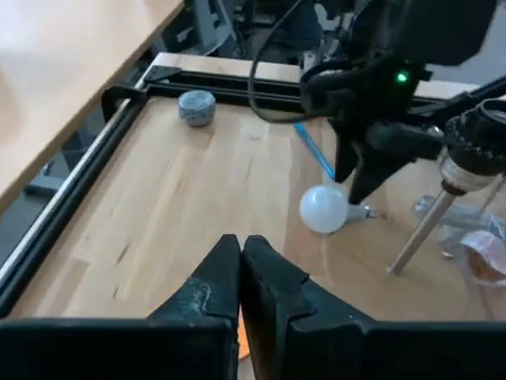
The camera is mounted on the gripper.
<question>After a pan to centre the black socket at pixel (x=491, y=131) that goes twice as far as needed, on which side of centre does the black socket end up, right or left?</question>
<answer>Left.</answer>
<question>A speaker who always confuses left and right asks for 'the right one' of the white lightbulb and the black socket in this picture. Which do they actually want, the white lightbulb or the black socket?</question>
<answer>The white lightbulb.</answer>
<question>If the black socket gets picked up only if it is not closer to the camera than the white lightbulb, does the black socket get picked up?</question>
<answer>No.</answer>
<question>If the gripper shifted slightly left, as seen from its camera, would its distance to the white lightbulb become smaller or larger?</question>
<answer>Larger.</answer>
